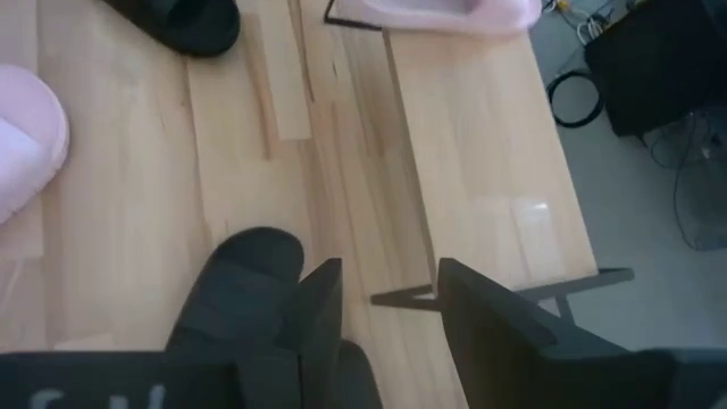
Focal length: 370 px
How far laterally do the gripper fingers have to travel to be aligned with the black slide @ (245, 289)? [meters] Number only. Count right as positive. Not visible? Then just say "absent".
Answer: -0.115
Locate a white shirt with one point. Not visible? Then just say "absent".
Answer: absent
